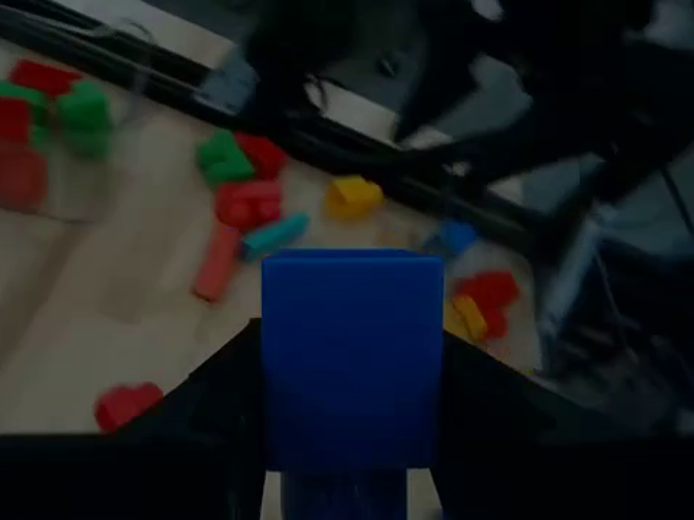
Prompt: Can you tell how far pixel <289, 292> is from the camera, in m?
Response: about 0.079 m

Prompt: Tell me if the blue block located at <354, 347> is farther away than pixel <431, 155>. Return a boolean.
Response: false

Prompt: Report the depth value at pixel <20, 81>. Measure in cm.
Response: about 40.1 cm

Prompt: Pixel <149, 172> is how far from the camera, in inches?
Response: about 17.7 in

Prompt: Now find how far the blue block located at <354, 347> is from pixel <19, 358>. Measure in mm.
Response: about 327 mm

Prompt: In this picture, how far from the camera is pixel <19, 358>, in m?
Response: about 0.306 m

